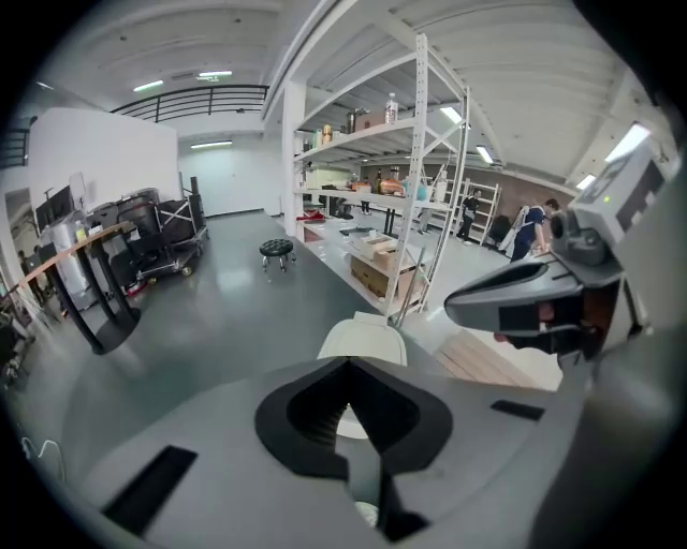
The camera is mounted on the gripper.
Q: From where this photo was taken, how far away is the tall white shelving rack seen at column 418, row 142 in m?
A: The distance from the camera to the tall white shelving rack seen at column 418, row 142 comes out to 0.60 metres.
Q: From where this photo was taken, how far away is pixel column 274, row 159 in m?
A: The distance from the camera to pixel column 274, row 159 comes out to 4.08 metres.
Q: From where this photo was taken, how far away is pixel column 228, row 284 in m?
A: The distance from the camera to pixel column 228, row 284 comes out to 1.24 metres.
